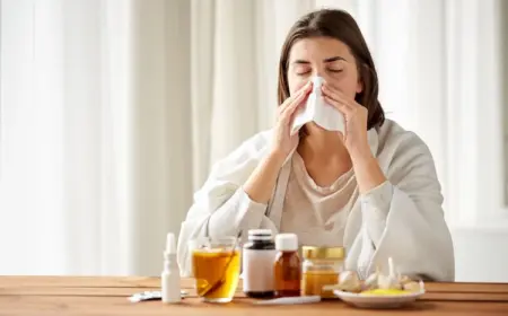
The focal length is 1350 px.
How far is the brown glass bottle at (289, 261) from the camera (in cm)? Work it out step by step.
Opposite edges: (287, 233), (287, 296)
True size ≈ 9.8 cm
Size in pixels = 296 - 233 = 63 px
Distance from the camera = focal length × true size / size in pixels = 1350 × 9.8 / 63 = 210.0 cm
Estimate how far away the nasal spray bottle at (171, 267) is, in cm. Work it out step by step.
Opposite edges: (171, 232), (171, 303)
True size ≈ 10.8 cm
Size in pixels = 303 - 232 = 71 px
Distance from the camera = focal length × true size / size in pixels = 1350 × 10.8 / 71 = 205.4 cm
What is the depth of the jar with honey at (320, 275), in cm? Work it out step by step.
Opposite edges: (322, 246), (322, 298)
True size ≈ 7.9 cm
Size in pixels = 298 - 246 = 52 px
Distance from the camera = focal length × true size / size in pixels = 1350 × 7.9 / 52 = 205.1 cm
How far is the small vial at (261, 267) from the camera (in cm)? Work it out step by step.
Opposite edges: (259, 228), (259, 297)
True size ≈ 10.6 cm
Size in pixels = 297 - 228 = 69 px
Distance from the camera = focal length × true size / size in pixels = 1350 × 10.6 / 69 = 207.4 cm
